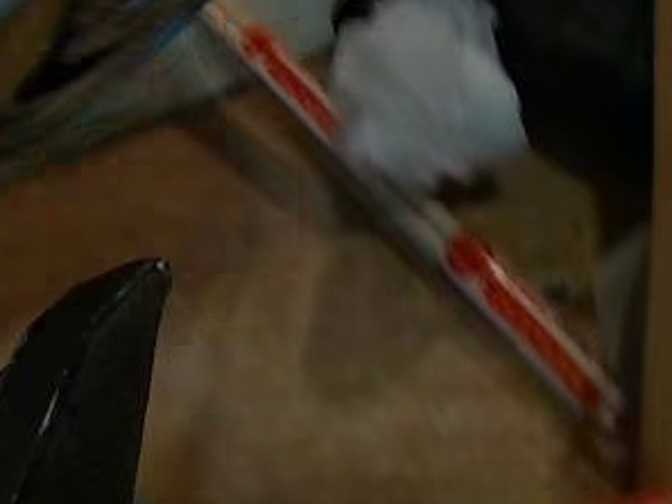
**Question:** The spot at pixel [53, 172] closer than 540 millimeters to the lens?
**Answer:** yes

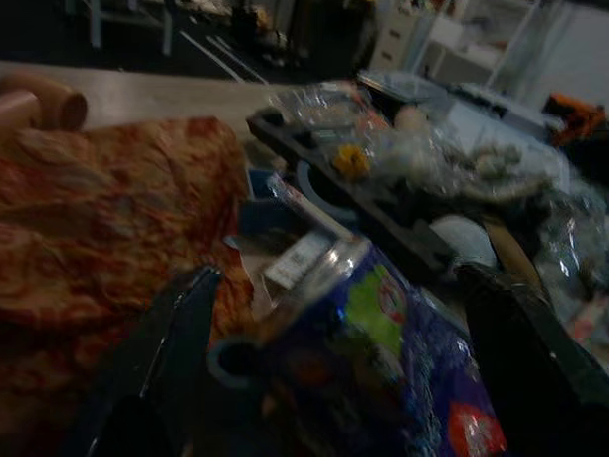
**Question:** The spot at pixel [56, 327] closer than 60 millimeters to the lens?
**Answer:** no

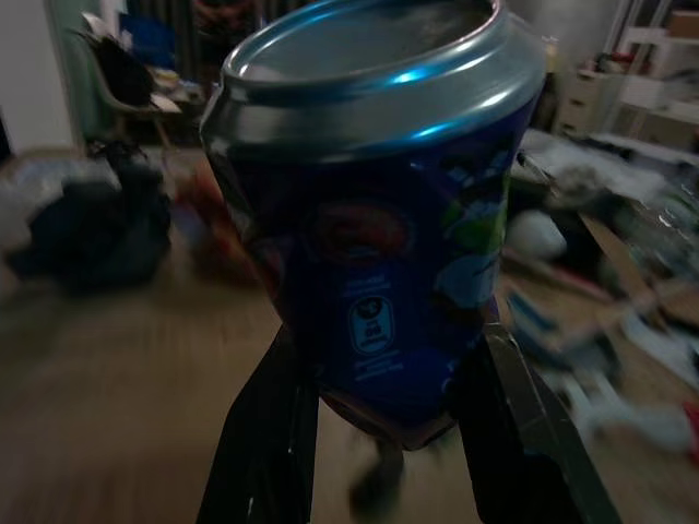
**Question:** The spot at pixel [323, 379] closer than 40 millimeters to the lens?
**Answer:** no

